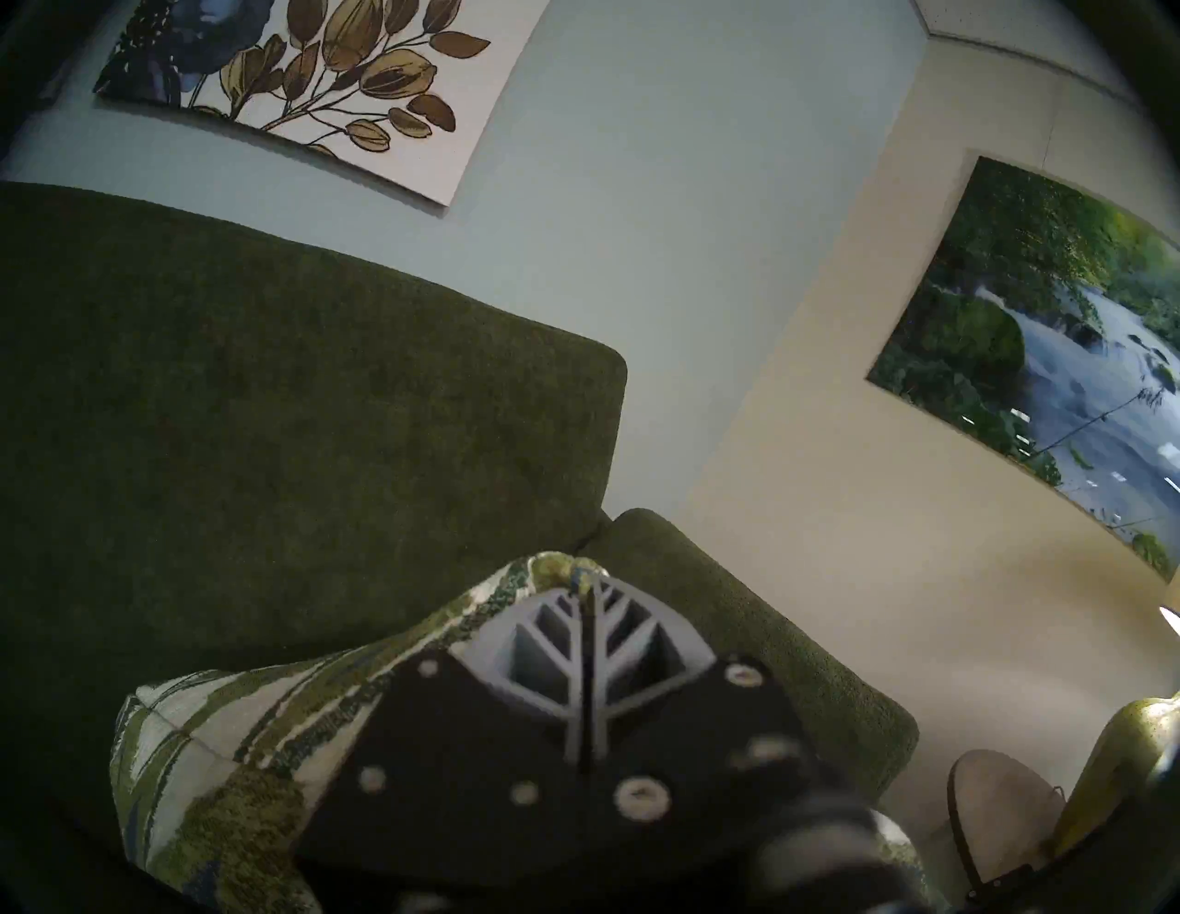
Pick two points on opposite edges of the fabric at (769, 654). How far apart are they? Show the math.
Physical size ≈ 45.5 cm
Edge pixels: (614, 521), (902, 768)
Size in pixels = √((902 − 614)² + (768 − 521)²) = 379 px
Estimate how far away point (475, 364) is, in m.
0.55
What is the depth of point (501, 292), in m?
0.90
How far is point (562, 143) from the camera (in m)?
0.79
